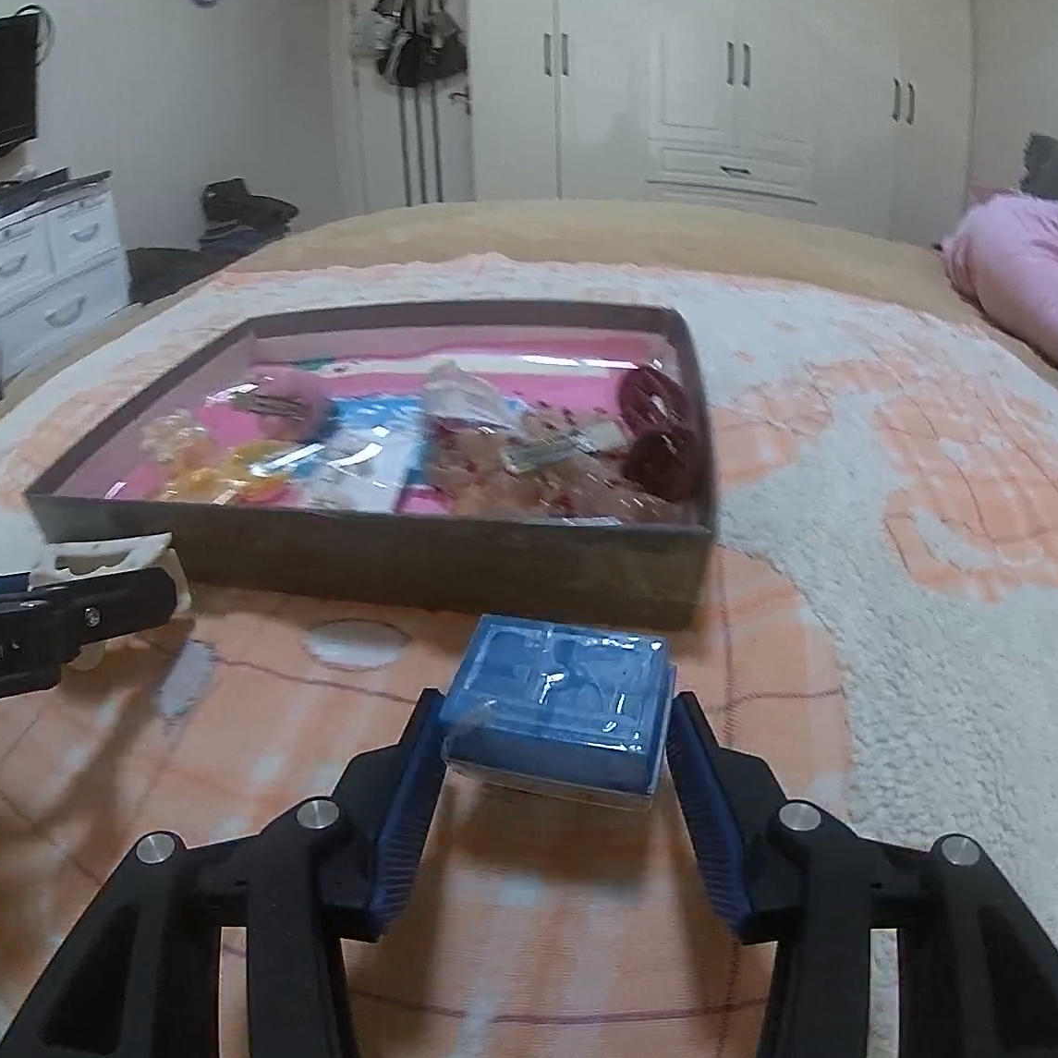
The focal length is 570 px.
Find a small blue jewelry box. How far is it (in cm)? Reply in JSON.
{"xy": [560, 699], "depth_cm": 10.3}
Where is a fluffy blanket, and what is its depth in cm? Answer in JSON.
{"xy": [980, 606], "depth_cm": 16.8}
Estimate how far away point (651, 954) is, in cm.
9.5
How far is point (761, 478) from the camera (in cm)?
23.1
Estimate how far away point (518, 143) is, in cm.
205.0
